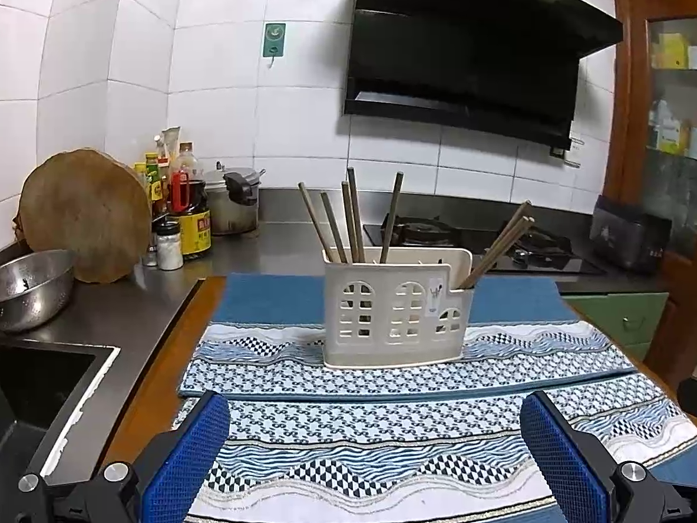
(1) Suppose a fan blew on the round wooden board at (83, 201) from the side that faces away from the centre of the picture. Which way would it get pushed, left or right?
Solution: Right.
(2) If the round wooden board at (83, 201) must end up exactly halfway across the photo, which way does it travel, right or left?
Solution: Right.
